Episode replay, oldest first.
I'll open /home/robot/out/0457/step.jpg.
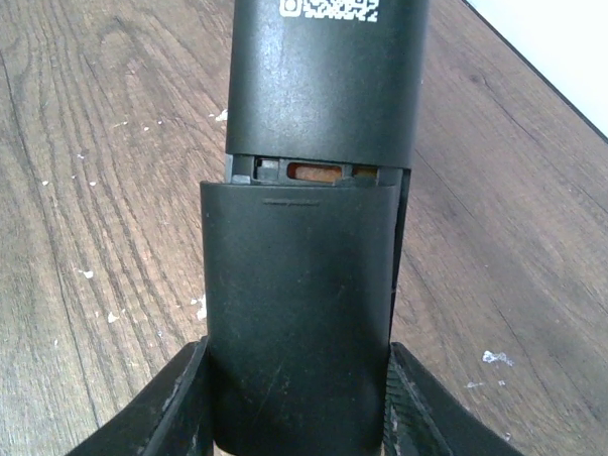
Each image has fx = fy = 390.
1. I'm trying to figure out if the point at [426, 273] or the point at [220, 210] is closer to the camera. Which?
Of the point at [426, 273] and the point at [220, 210], the shallower in depth is the point at [220, 210].
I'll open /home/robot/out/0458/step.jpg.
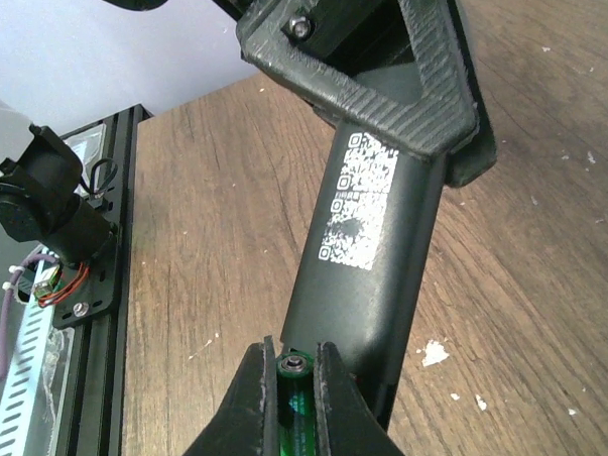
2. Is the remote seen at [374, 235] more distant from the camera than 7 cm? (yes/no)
Yes.
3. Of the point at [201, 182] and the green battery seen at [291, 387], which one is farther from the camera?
When the green battery seen at [291, 387] and the point at [201, 182] are compared by camera distance, the farther is the point at [201, 182].
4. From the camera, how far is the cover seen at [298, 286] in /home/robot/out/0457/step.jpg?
The camera sees the cover seen at [298, 286] in /home/robot/out/0457/step.jpg at a depth of 8 cm.
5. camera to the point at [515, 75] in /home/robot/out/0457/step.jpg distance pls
Seen from the camera, the point at [515, 75] in /home/robot/out/0457/step.jpg lies at a depth of 45 cm.
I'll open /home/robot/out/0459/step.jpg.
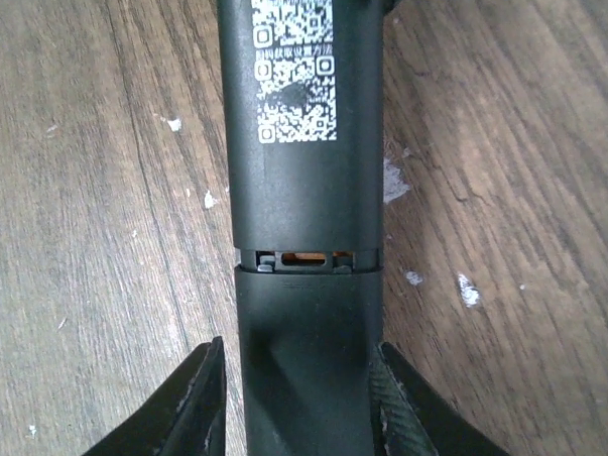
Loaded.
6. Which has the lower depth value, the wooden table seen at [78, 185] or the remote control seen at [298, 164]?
Looking at the wooden table seen at [78, 185] and the remote control seen at [298, 164], the camera sits closer to the remote control.
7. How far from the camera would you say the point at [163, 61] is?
Relative to the camera, the point at [163, 61] sits at a depth of 15 cm.
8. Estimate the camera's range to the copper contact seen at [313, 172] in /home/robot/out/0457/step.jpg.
The depth at the copper contact seen at [313, 172] in /home/robot/out/0457/step.jpg is 8 cm.
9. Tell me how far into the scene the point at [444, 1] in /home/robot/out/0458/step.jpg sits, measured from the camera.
Along the camera's viewing axis, the point at [444, 1] in /home/robot/out/0458/step.jpg is 10 cm out.
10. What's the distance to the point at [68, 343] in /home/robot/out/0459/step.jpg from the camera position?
Judging by eye, the point at [68, 343] in /home/robot/out/0459/step.jpg is 14 cm from the camera.
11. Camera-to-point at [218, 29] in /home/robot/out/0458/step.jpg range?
Looking through the camera, the point at [218, 29] in /home/robot/out/0458/step.jpg is about 61 cm away.
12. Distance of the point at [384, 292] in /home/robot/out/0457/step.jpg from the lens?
Seen from the camera, the point at [384, 292] in /home/robot/out/0457/step.jpg lies at a depth of 8 cm.
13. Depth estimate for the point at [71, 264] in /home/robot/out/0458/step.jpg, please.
The distance between the camera and the point at [71, 264] in /home/robot/out/0458/step.jpg comes out to 43 cm.
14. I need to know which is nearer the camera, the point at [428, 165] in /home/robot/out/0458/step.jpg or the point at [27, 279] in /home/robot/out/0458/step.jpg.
Measured from the camera, the closer of the point at [428, 165] in /home/robot/out/0458/step.jpg and the point at [27, 279] in /home/robot/out/0458/step.jpg is the point at [428, 165] in /home/robot/out/0458/step.jpg.
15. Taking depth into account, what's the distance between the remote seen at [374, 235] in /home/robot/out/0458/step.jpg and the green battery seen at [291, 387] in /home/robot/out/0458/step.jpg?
The direct distance between the remote seen at [374, 235] in /home/robot/out/0458/step.jpg and the green battery seen at [291, 387] in /home/robot/out/0458/step.jpg works out to 4 cm.
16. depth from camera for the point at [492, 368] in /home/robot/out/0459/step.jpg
Looking through the camera, the point at [492, 368] in /home/robot/out/0459/step.jpg is about 12 cm away.
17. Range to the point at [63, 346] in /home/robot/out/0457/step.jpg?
Along the camera's viewing axis, the point at [63, 346] in /home/robot/out/0457/step.jpg is 22 cm out.
